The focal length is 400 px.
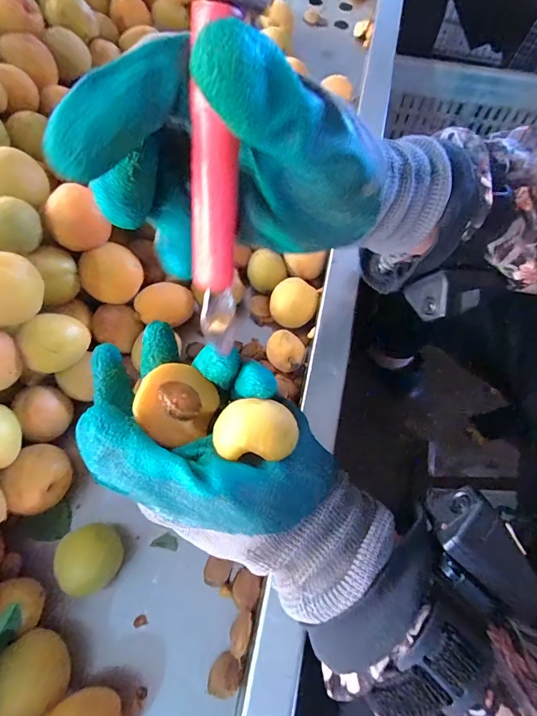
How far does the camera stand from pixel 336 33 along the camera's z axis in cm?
48.7

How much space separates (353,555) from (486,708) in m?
0.082

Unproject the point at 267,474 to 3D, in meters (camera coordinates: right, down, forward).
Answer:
(0.000, 0.052, 0.181)

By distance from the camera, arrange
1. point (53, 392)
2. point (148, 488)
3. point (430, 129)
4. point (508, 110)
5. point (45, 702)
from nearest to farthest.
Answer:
point (148, 488) < point (45, 702) < point (53, 392) < point (508, 110) < point (430, 129)

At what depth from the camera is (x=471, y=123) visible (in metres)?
0.728

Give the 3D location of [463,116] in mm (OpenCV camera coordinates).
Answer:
(365, -447, 721)

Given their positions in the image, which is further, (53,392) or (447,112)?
(447,112)

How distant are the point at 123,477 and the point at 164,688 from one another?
0.566 feet

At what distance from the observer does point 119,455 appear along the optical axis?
7.26 inches

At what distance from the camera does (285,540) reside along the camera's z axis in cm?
17.3

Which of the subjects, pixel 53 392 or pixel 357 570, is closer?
pixel 357 570

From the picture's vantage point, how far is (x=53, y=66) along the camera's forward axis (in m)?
0.372

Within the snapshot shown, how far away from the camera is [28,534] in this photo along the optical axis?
29.3 cm

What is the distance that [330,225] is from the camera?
0.624ft

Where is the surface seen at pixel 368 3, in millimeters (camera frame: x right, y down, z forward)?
(128, -446, 494)

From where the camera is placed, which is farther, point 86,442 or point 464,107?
point 464,107

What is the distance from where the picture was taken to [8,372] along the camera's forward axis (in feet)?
0.877

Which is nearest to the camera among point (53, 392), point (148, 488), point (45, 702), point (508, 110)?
point (148, 488)

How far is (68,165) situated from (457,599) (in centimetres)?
24.4

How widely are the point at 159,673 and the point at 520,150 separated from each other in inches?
15.79

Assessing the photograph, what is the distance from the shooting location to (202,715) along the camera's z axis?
0.251m

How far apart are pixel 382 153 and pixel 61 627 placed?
347 mm

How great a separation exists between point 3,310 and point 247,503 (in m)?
0.203
